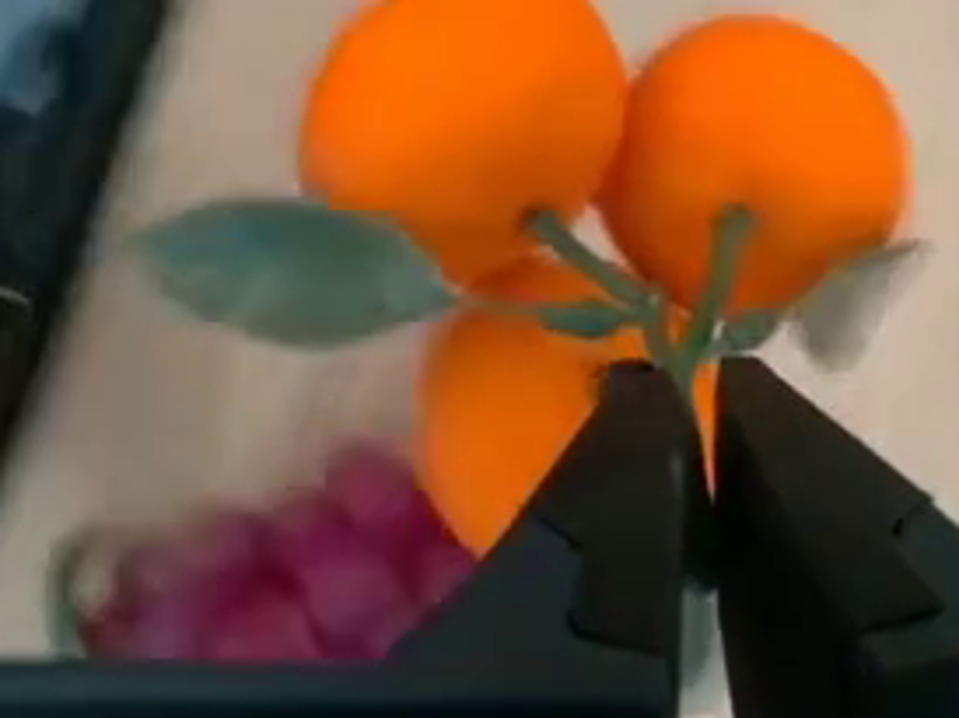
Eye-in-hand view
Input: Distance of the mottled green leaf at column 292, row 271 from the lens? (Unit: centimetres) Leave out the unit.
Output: 13
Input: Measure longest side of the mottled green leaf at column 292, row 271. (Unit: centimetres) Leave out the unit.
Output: 3
